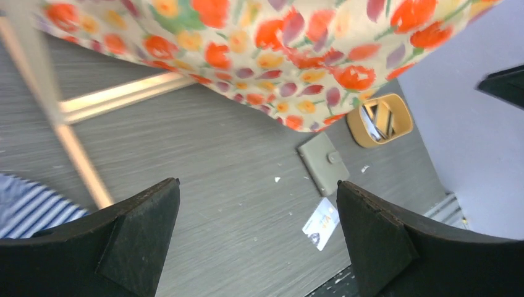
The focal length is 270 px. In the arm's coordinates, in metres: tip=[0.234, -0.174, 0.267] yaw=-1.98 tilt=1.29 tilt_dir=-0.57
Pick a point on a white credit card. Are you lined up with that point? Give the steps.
White credit card: pixel (324, 219)
Going straight down, the gripper lands at: (164, 224)
Error right in the picture ≈ 0.284 m
Error up in the picture ≈ 0.023 m
Picture right, in the arm's axes = (cos(yaw), sin(yaw)) = (cos(-1.98), sin(-1.98)) = (-0.398, -0.917)
Picture up, in the arm's axes = (-sin(yaw), cos(yaw)) = (0.917, -0.398)
Move = error right × picture right + error up × picture up = 0.284 × (-0.398, -0.917) + 0.023 × (0.917, -0.398) = (-0.092, -0.270) m
New position = tip + move = (0.234, -0.174) + (-0.092, -0.270) = (0.142, -0.444) m
Distance to move = √((-0.092)² + (-0.270)²) = 0.285 m
Lined up (within 0.02 m)? 0.285 ≥ 0.02, so no
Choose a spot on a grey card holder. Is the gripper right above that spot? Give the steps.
Grey card holder: pixel (321, 157)
Going straight down, the gripper lands at: (164, 224)
Error right in the picture ≈ 0.269 m
Error up in the picture ≈ 0.137 m
Picture right, in the arm's axes = (cos(yaw), sin(yaw)) = (cos(-1.98), sin(-1.98)) = (-0.398, -0.917)
Picture up, in the arm's axes = (-sin(yaw), cos(yaw)) = (0.917, -0.398)
Move = error right × picture right + error up × picture up = 0.269 × (-0.398, -0.917) + 0.137 × (0.917, -0.398) = (0.019, -0.301) m
New position = tip + move = (0.234, -0.174) + (0.019, -0.301) = (0.253, -0.475) m
Distance to move = √(0.019² + (-0.301)²) = 0.302 m
Lined up (within 0.02 m)? 0.302 ≥ 0.02, so no
